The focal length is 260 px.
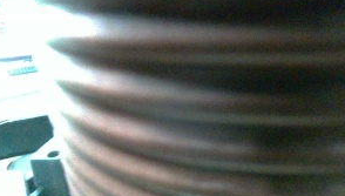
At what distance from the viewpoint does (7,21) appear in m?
1.565

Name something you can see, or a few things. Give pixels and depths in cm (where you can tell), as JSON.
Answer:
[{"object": "black chair", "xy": [6, 139], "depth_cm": 88.5}, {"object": "cups", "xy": [254, 110]}]

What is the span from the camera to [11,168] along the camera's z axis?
3.846 ft

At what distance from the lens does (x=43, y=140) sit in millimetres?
946

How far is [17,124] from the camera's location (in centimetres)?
86.8

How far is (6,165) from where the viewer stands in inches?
47.54

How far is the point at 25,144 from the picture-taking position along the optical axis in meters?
0.927

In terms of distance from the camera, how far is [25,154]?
94.9 centimetres
